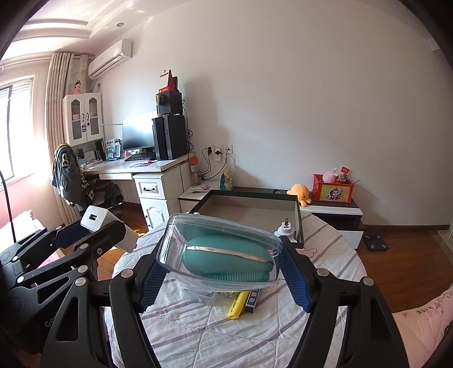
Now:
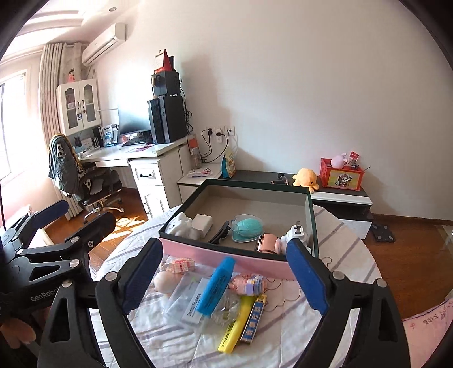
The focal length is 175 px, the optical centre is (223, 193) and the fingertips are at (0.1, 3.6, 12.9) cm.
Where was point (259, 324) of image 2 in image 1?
[259, 297]
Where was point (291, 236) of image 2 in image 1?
[280, 232]
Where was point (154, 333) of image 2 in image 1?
[171, 307]
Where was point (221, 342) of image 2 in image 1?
[230, 310]
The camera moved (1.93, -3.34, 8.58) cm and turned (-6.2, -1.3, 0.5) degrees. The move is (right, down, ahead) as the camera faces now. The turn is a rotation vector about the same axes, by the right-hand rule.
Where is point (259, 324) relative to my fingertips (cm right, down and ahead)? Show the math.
Same point in image 1: (259, 297)
Lens distortion: too large to triangulate
Estimated depth ≈ 18.9 cm
Right of the camera ≈ 5.0 cm
Down from the camera ≈ 18.1 cm
From the fingertips = (right, down, depth) - fingertips = (5.0, 18.1, 18.9) - (0.1, 3.6, 12.9) = (4.9, 14.5, 6.0) cm
Would the fingertips close on that exact spot? no
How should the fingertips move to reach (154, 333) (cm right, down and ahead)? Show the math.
Same point in image 1: (171, 307)
Lens distortion: too large to triangulate
Estimated depth ≈ 17.5 cm
Right of the camera ≈ -9.9 cm
Down from the camera ≈ 19.9 cm
From the fingertips = (right, down, depth) - fingertips = (-9.9, 19.9, 17.5) - (0.1, 3.6, 12.9) = (-10.0, 16.3, 4.6) cm
Would the fingertips close on that exact spot? no
